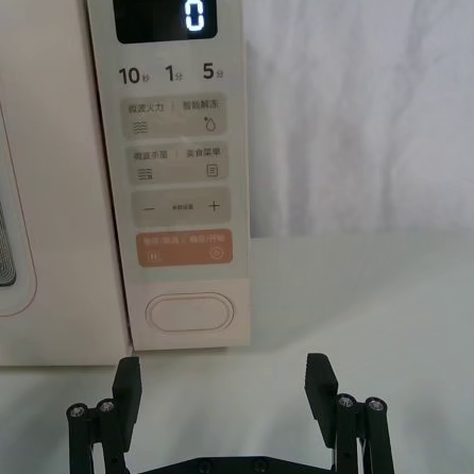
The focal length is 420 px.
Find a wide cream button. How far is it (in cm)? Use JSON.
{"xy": [190, 314], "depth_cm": 27.3}
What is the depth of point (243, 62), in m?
0.22
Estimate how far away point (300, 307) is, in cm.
34.9
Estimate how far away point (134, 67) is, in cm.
22.0
